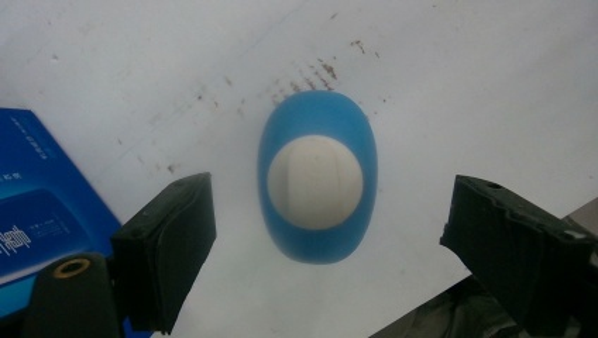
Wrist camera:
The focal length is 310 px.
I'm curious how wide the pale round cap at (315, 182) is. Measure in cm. Around 3.3 centimetres, I'd say.
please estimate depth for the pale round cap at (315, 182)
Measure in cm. Its depth is about 9.7 centimetres.
